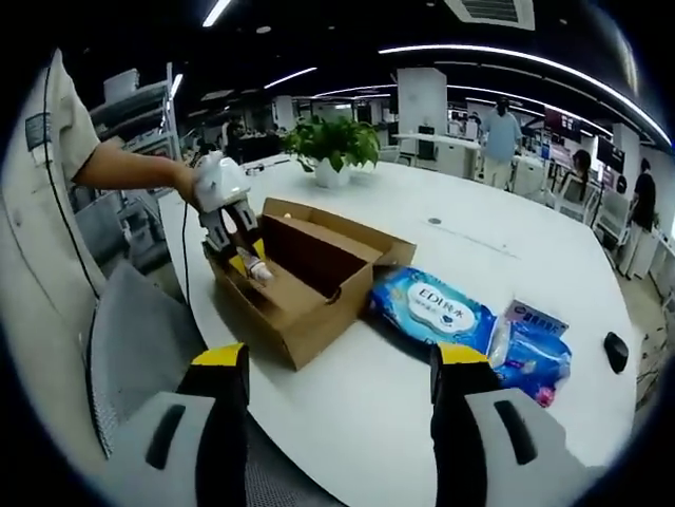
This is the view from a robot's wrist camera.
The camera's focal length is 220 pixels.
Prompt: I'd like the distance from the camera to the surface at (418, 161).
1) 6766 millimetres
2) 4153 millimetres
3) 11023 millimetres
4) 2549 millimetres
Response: 2

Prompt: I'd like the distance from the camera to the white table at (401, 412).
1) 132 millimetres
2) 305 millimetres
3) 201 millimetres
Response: 3

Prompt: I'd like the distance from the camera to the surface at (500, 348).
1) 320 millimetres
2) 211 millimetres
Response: 2

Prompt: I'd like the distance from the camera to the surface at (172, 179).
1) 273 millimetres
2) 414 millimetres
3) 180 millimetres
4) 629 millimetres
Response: 1

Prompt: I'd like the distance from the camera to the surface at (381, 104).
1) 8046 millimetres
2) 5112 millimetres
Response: 2

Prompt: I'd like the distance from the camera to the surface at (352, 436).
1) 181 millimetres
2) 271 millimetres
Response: 1

